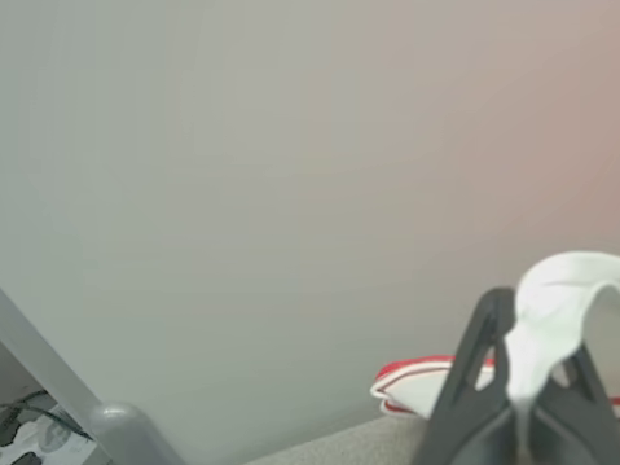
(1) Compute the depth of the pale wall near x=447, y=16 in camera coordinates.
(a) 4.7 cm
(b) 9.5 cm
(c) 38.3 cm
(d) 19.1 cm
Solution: (c)
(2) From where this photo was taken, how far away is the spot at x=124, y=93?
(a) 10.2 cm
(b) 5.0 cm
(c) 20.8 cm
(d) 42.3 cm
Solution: (d)
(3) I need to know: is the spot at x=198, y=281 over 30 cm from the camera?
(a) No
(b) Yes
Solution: (b)
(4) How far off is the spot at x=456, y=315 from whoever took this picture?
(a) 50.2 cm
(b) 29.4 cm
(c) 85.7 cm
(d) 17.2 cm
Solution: (a)
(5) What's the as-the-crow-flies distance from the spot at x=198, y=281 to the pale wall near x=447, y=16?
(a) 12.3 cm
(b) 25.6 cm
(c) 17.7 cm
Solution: (b)
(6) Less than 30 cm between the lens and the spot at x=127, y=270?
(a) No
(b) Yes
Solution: (a)
